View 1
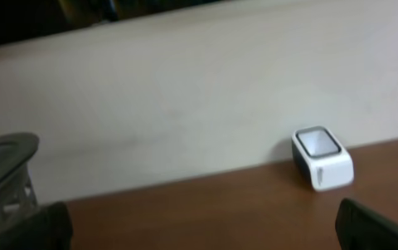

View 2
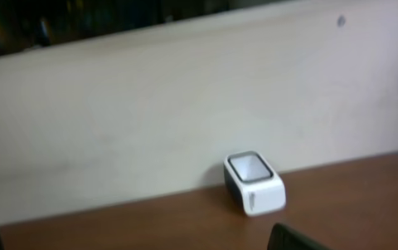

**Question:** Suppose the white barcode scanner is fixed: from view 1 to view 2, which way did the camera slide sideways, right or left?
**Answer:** right

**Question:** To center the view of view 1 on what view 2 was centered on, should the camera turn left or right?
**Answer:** right

